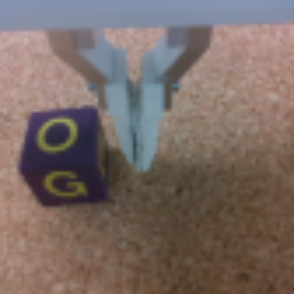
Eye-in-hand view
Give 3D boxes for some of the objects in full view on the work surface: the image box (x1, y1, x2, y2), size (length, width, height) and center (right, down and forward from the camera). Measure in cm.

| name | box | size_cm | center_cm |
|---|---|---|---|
| purple letter cube | [21, 108, 108, 206] | [3.6, 3.5, 3.5] | [-3.9, 0.6, 18.8] |

